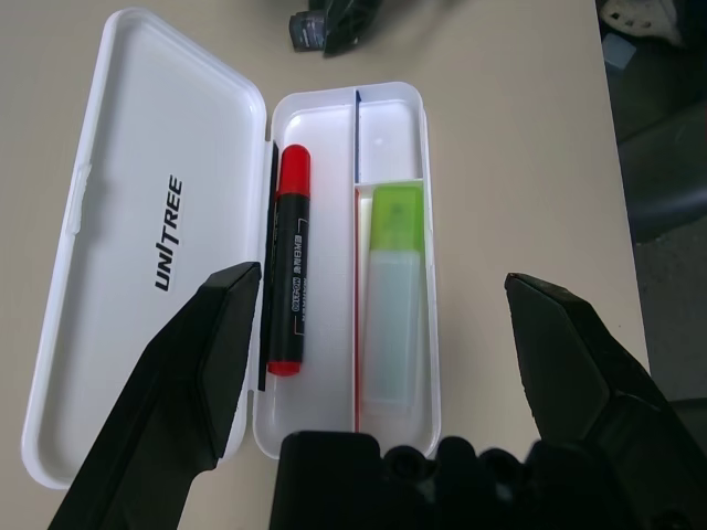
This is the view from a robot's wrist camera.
| the spot at pixel x=175, y=188 z-depth | 7.9 inches |
| distance from the spot at pixel x=285, y=306 to the spot at pixel x=70, y=231 | 3.8 inches |
| true distance the spot at pixel x=576, y=156 to the spot at pixel x=624, y=171 | 8.2 inches |
| the spot at pixel x=451, y=199 depth value | 9.1 inches |
| the spot at pixel x=169, y=303 → the spot at pixel x=451, y=199 length | 5.8 inches |
| depth at the spot at pixel x=624, y=171 | 15.3 inches |
| depth reading for the spot at pixel x=169, y=303 | 7.5 inches |
| distance camera to the spot at pixel x=285, y=306 | 8.4 inches |
